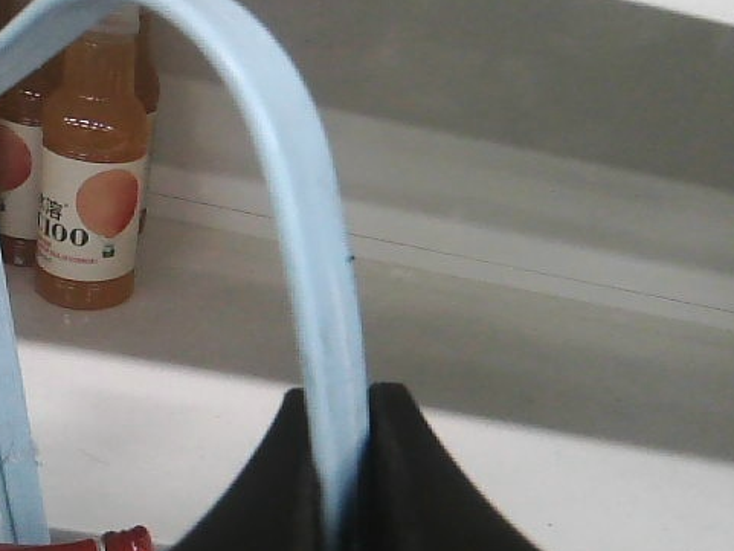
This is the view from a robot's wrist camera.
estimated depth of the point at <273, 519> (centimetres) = 7.8
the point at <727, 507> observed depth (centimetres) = 47.8
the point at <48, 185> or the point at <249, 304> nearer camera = point at <48, 185>
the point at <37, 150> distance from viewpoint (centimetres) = 45.8
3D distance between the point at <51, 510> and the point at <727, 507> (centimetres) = 39.0
